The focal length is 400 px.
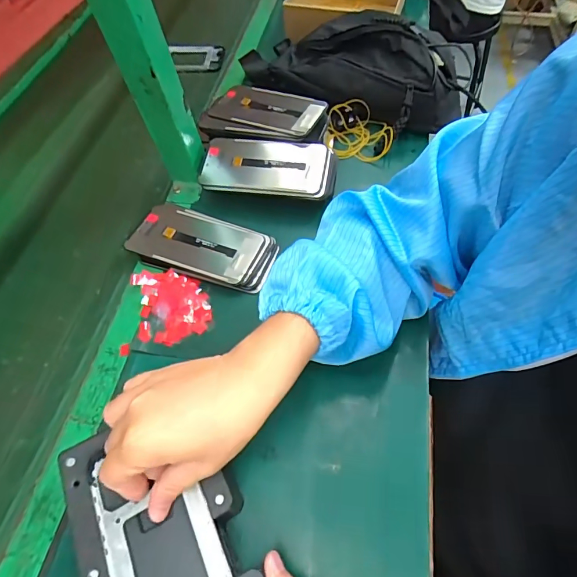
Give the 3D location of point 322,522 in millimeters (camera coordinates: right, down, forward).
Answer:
(30, 198, 347)

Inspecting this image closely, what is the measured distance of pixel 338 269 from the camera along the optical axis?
31.6cm

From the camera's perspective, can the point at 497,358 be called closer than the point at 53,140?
Yes

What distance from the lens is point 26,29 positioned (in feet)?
2.28

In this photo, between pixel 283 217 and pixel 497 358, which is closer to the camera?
pixel 497 358

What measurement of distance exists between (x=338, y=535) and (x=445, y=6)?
3.352ft

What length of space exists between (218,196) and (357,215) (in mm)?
206

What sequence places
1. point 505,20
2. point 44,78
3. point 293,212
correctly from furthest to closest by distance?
point 505,20 → point 44,78 → point 293,212

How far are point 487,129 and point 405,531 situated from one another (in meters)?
0.34

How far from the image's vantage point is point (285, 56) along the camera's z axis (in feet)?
2.07

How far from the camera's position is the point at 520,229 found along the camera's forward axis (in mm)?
263

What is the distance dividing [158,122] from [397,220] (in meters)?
0.30

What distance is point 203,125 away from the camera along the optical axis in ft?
1.78

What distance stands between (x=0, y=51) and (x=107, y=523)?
2.583 ft

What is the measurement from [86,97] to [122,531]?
1.793ft

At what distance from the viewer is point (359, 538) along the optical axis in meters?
0.34

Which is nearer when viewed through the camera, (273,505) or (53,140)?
(273,505)

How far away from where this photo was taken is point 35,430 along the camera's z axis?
421mm

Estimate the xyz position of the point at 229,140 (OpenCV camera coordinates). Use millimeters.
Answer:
(-76, -195, 524)

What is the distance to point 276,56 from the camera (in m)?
0.66

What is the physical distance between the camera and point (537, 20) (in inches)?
77.63

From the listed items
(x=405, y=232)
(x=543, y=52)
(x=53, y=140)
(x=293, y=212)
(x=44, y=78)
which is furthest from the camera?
(x=543, y=52)

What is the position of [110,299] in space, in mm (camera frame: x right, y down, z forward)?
(-202, 11, 479)
